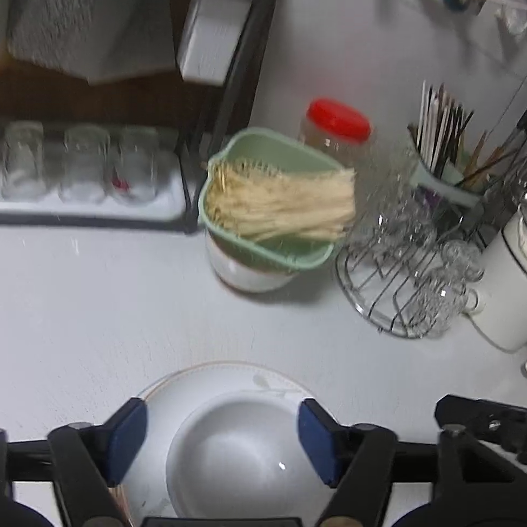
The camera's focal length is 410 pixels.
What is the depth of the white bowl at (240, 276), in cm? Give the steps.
Physical size: about 8.2 cm
Opposite edges: (207, 254), (279, 287)
Apparent size = sqrt((279 - 207)^2 + (287 - 254)^2) = 79 px
Depth = focal length * physical size / apparent size = 410 * 8.2 / 79 = 42.6 cm
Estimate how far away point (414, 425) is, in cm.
41.1
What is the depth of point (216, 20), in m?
0.290
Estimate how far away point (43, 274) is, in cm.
39.1
